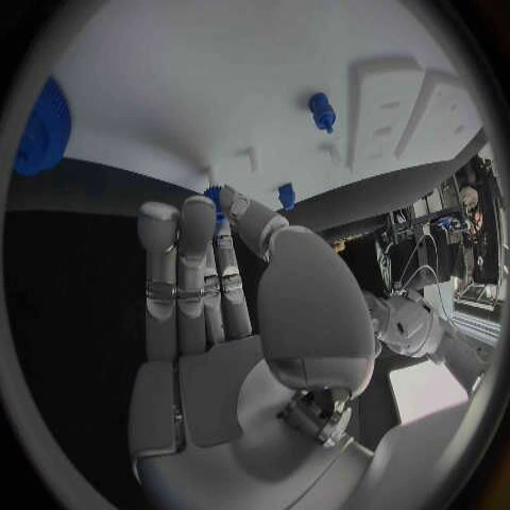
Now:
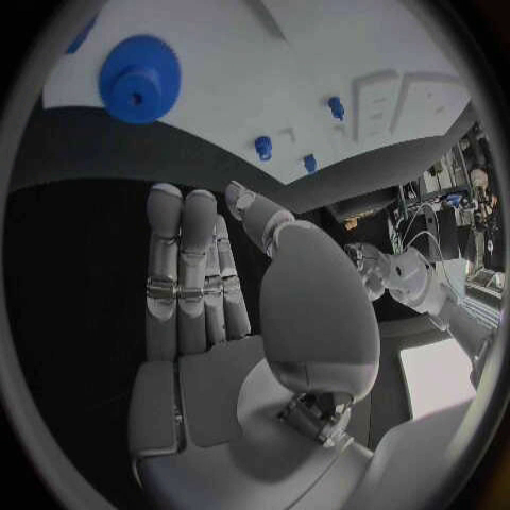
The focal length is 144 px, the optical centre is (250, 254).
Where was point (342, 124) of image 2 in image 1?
[331, 141]
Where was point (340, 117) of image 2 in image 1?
[328, 128]
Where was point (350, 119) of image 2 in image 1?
[344, 134]
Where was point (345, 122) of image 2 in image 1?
[337, 138]
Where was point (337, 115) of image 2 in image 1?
[323, 124]
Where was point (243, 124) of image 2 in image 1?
[173, 148]
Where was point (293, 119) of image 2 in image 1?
[252, 134]
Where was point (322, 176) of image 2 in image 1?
[303, 209]
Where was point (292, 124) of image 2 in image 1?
[252, 142]
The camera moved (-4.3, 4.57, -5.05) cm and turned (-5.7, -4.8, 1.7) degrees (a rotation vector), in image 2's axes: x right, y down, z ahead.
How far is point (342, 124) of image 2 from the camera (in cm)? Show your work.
Match in image 1: (331, 141)
Lens distortion: too large to triangulate
Depth ~ 13.7 cm
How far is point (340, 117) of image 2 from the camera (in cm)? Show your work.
Match in image 1: (328, 128)
Lens distortion: too large to triangulate
Depth ~ 10.5 cm
